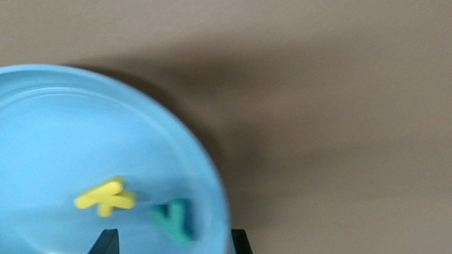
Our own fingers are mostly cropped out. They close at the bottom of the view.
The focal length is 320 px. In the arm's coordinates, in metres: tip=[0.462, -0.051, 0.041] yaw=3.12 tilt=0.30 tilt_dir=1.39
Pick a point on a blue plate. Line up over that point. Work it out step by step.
Blue plate: at (12, 131)
Spot straight below the gripper: (180, 198)
Gap right in the picture ≈ -0.103 m
Gap up in the picture ≈ 0.045 m
Picture right, in the arm's axes = (cos(yaw), sin(yaw)) = (cos(3.12), sin(3.12)) = (-1.000, 0.022)
Picture up, in the arm's axes = (-sin(yaw), cos(yaw)) = (-0.022, -1.000)
Move = gap right * picture right + gap up * picture up = -0.103 * (-1.000, 0.022) + 0.045 * (-0.022, -1.000) = (0.102, -0.047) m
Target = tip + move = (0.462, -0.051) + (0.102, -0.047) = (0.564, -0.098) m
Distance to move = sqrt(0.102^2 + (-0.047)^2) = 0.112 m
Lined up already (within 0.02 m)? 0.112 >= 0.02, so no
